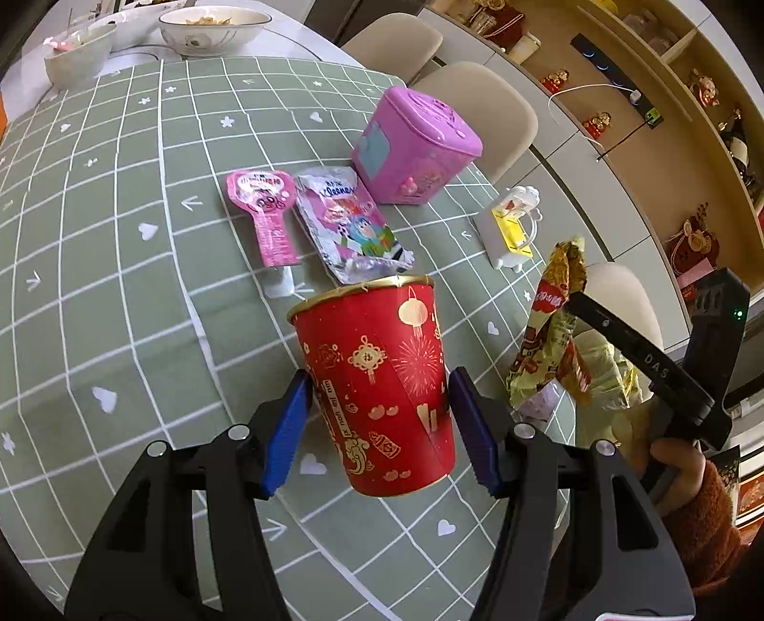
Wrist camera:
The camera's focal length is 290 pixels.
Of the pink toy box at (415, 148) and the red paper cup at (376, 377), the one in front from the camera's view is the red paper cup.
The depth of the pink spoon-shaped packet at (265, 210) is 17.6 cm.
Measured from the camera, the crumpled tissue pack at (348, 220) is 21.0 cm away.
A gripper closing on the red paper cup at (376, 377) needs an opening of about 5.1 cm.
